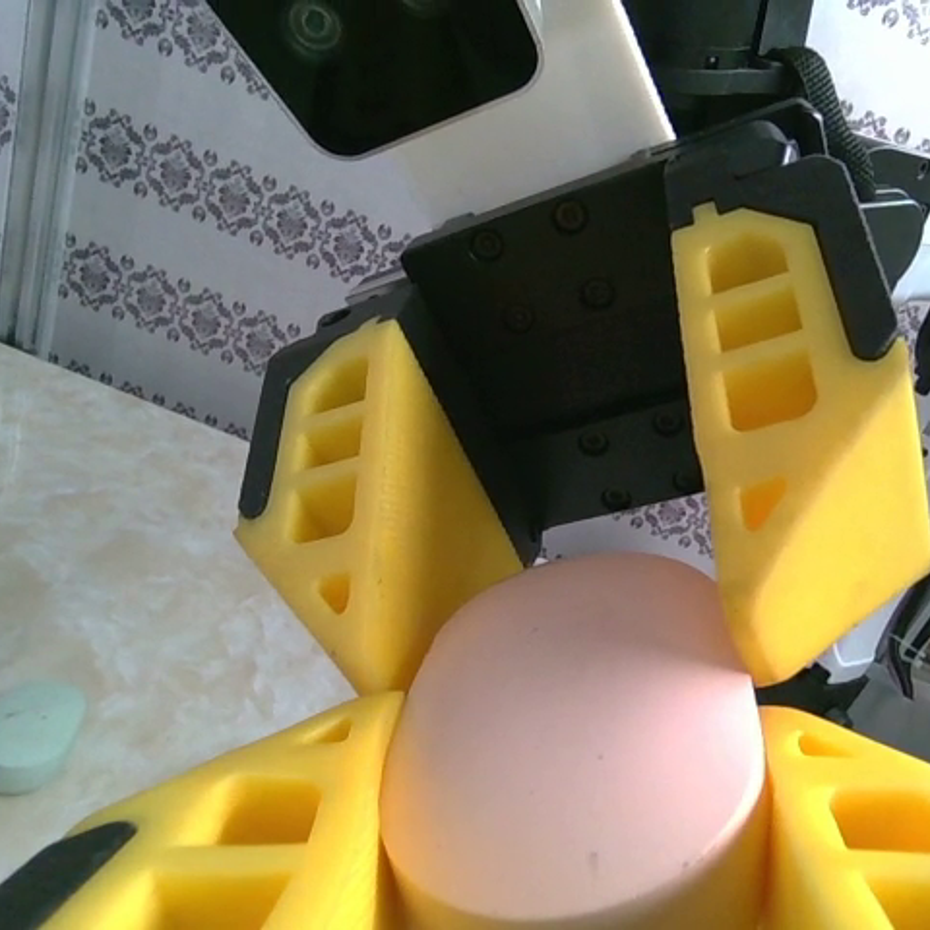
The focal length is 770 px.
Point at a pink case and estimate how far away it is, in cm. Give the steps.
Pixel: (578, 756)
Edge pixels: (392, 741), (762, 741)
Size in the image = 762 − 392 = 370 px
Actual size ≈ 4.0 cm
Depth = focal length × actual size ÷ size in the image = 770 × 4.0 ÷ 370 = 8.3 cm
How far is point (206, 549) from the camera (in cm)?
59.4
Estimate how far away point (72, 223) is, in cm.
76.4
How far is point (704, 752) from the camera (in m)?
0.077
